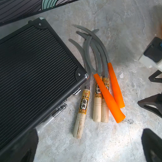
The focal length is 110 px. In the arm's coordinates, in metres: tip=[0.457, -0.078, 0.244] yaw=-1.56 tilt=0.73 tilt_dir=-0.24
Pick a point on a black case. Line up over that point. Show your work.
Black case: pixel (5, 82)
Spot straight below the gripper: (72, 109)
Offset right in the image ≈ -0.156 m
Offset up in the image ≈ 0.063 m
Image right, in the arm's axes = (cos(yaw), sin(yaw)) = (cos(-1.56), sin(-1.56)) = (0.011, -1.000)
Image up, in the arm's axes = (-sin(yaw), cos(yaw)) = (1.000, 0.011)
Move = offset right · image right + offset up · image up = -0.156 · (0.011, -1.000) + 0.063 · (1.000, 0.011) = (0.061, 0.157) m
Goal = tip + move = (0.457, -0.078) + (0.061, 0.157) = (0.518, 0.079) m
Distance to move = √(0.061² + 0.157²) = 0.168 m
Lined up before moving (within 0.02 m)? 0.168 ≥ 0.02, so no
